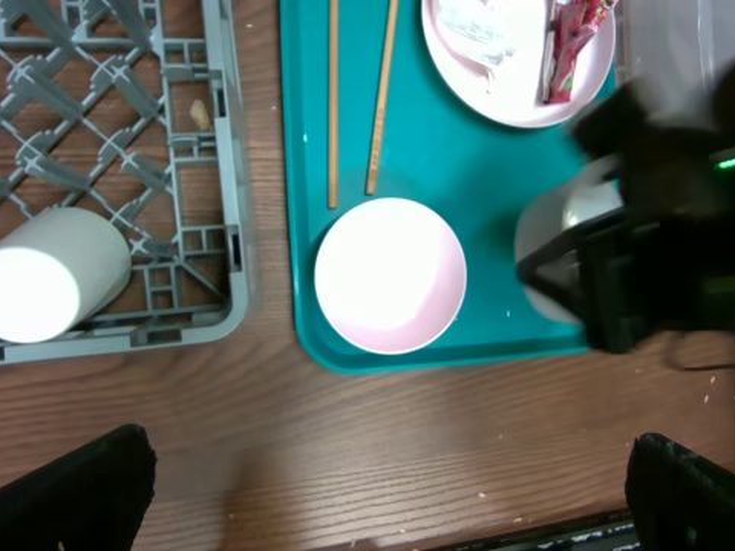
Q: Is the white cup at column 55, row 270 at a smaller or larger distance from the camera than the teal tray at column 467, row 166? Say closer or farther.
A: closer
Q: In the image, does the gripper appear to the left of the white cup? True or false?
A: false
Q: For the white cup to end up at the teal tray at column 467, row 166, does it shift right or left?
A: right
